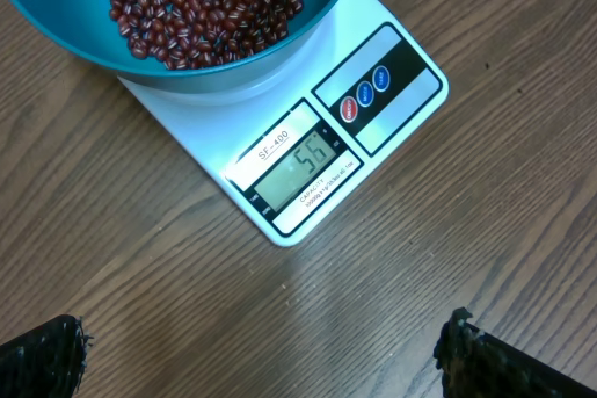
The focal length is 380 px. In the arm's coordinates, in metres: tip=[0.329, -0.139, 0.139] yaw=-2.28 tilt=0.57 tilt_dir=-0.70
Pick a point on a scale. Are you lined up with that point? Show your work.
Scale: pixel (290, 136)
Where the gripper would land: (266, 284)
Offset right in the image ~ 0.013 m
Offset up in the image ~ 0.090 m
Image right, in the arm's axes = (cos(yaw), sin(yaw)) = (cos(-2.28), sin(-2.28)) = (-0.651, -0.759)
Image up, in the arm's axes = (-sin(yaw), cos(yaw)) = (0.759, -0.651)
Move = offset right * image right + offset up * image up = 0.013 * (-0.651, -0.759) + 0.090 * (0.759, -0.651) = (0.060, -0.068) m
New position = tip + move = (0.329, -0.139) + (0.060, -0.068) = (0.389, -0.207) m
Length of the move = sqrt(0.060**2 + (-0.068)**2) = 0.091 m
Lined up (within 0.02 m)? 0.091 >= 0.02, so no
